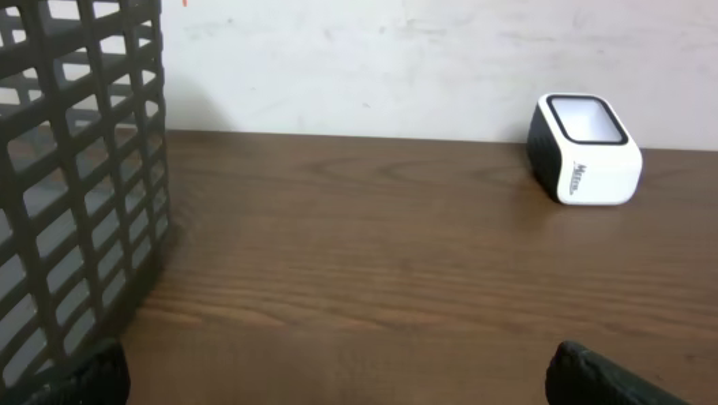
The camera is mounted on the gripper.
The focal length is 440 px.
Prompt: How far does the camera sit from the surface at (399,287)?
Response: roughly 367 millimeters

Prompt: What is the Euclidean distance between the surface at (399,287) and the surface at (285,152)?
Response: roughly 281 millimeters

Prompt: Along the viewing direction, how far away is the surface at (378,386)?
Response: roughly 285 millimeters

Prompt: What's the z-distance of the surface at (624,205) from the camera?
Response: roughly 503 millimeters

Prompt: Of the surface at (304,101) and the surface at (64,386), which one is farther from the camera?
Response: the surface at (304,101)

Prompt: Checking: how far is the surface at (647,123) from my camera right now?
Response: roughly 623 millimeters

Prompt: How far is the surface at (304,101) from the surface at (378,386)?
Response: roughly 417 millimeters

